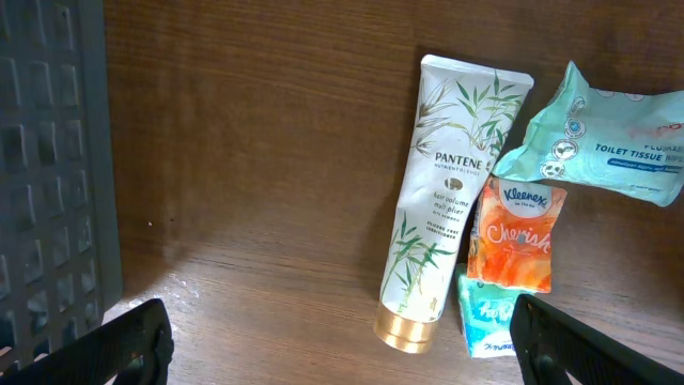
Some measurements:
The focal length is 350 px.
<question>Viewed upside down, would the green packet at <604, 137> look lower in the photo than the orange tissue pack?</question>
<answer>yes</answer>
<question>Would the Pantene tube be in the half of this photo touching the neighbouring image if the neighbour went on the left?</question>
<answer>no</answer>
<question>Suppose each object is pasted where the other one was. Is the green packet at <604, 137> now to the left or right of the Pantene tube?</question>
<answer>left</answer>
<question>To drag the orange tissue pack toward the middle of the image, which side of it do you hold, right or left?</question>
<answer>left</answer>
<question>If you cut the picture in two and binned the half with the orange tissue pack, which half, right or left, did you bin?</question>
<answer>right</answer>
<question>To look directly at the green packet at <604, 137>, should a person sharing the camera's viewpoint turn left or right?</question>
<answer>right</answer>
